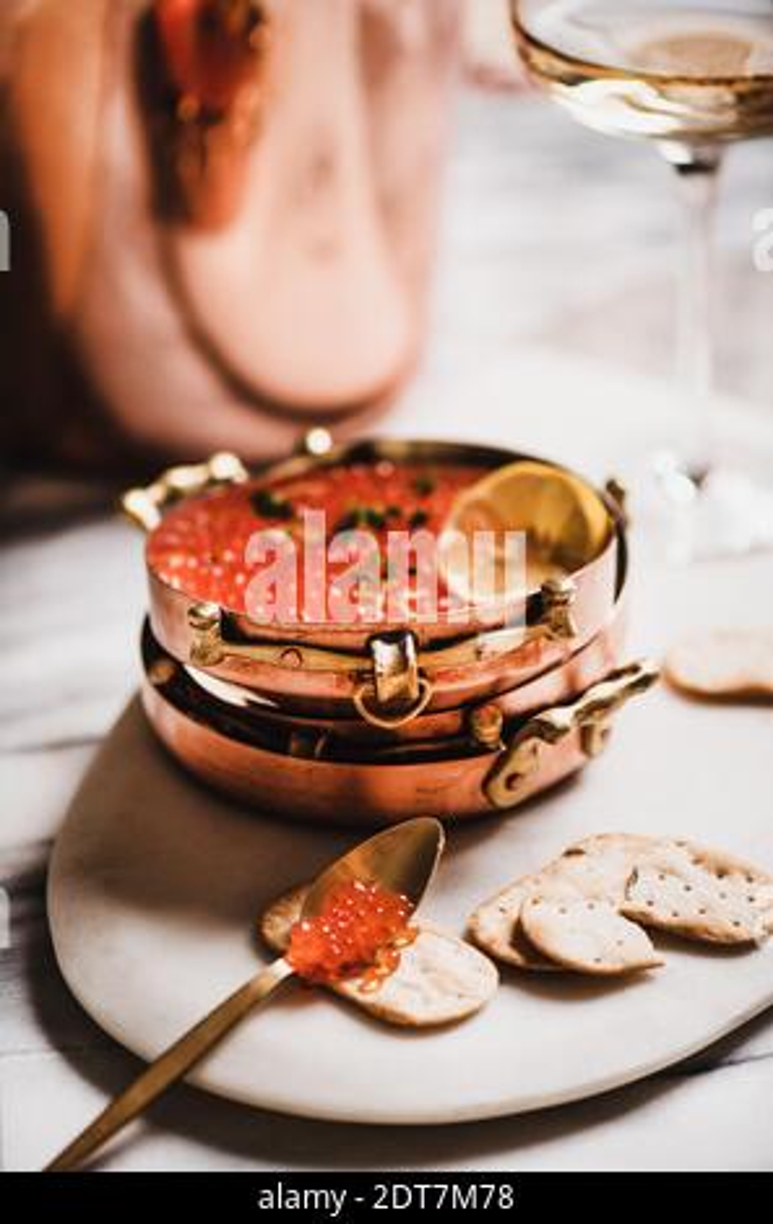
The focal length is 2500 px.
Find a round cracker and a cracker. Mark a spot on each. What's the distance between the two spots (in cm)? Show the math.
Round cracker: pixel (586, 936), depth ~ 56.9 cm
Cracker: pixel (415, 980), depth ~ 56.4 cm
Difference in the image plane ~ 4.0 cm
Depth difference = 56.9 - 56.4 = 0.5 cm
Total distance = sqrt(difference in the image plane**2 + depth difference**2) = sqrt(4.0**2 + 0.5**2) = 4.0 cm
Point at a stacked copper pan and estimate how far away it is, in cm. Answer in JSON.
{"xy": [383, 673], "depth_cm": 58.2}
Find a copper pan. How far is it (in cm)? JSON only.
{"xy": [383, 774], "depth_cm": 60.3}
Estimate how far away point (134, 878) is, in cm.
60.4
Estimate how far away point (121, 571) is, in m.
0.758
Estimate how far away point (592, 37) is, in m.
0.693
